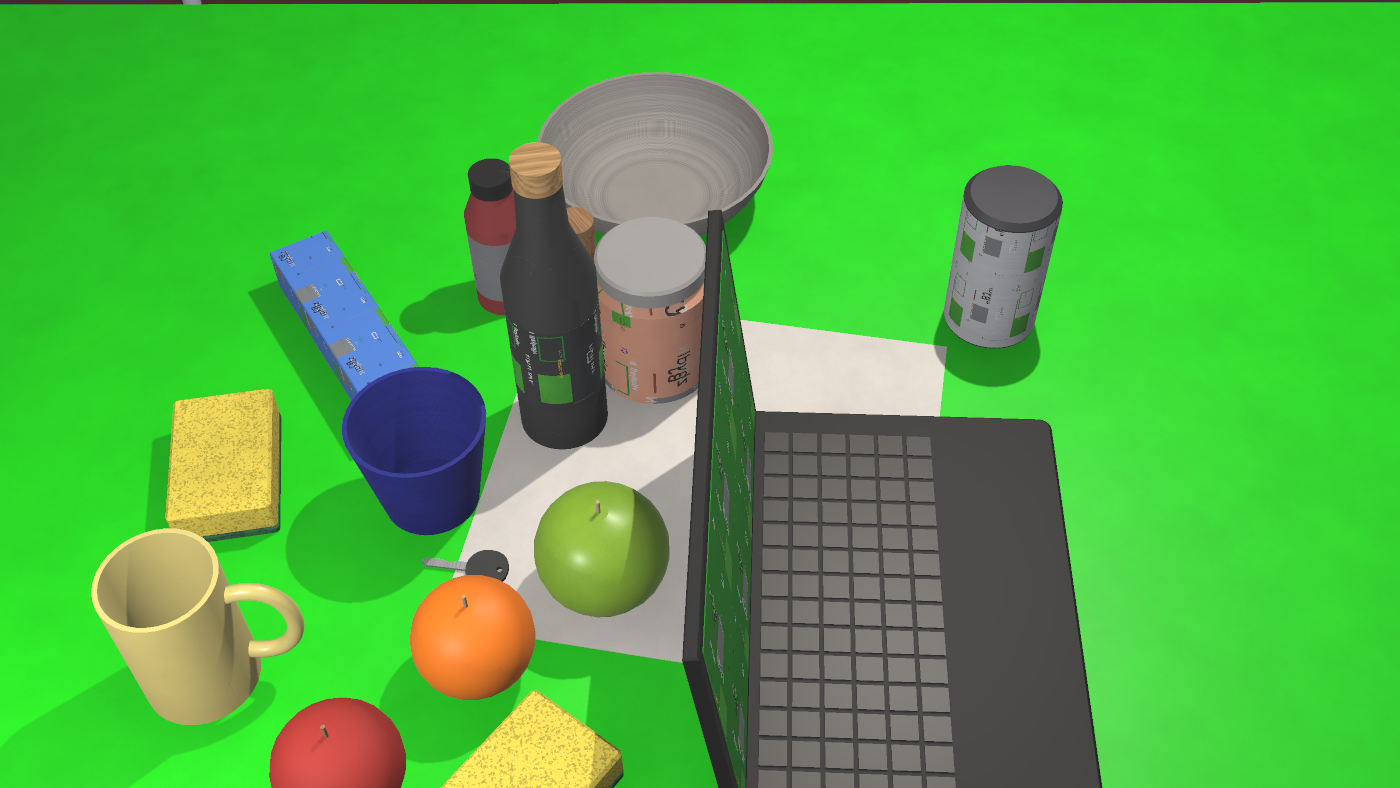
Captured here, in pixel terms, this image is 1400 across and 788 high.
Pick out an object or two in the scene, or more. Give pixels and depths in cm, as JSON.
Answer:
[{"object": "cup", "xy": [418, 440], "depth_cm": 99.4}, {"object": "sponge", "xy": [225, 466], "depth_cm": 97.0}]

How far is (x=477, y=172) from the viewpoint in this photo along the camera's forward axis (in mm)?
1023

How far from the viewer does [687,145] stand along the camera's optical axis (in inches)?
47.41

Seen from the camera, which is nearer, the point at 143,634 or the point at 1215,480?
the point at 143,634

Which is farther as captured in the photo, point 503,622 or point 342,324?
point 342,324

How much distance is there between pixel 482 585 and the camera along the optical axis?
86.9 cm

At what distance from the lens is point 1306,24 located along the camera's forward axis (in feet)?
4.344

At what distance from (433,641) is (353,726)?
67 millimetres

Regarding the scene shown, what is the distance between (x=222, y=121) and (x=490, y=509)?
18.79 inches

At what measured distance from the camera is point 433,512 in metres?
0.945

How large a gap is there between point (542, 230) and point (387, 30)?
0.531 metres

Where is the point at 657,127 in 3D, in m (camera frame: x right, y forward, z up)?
(-0.034, 1.208, 0.215)

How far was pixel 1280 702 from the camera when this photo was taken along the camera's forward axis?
35.00 inches

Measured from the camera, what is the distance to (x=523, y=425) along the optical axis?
1024 millimetres

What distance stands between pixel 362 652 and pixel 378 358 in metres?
0.213

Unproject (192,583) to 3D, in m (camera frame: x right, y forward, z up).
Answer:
(-0.301, 0.886, -0.112)

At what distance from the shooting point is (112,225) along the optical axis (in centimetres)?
116.3

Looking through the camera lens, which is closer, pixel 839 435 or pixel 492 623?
pixel 492 623
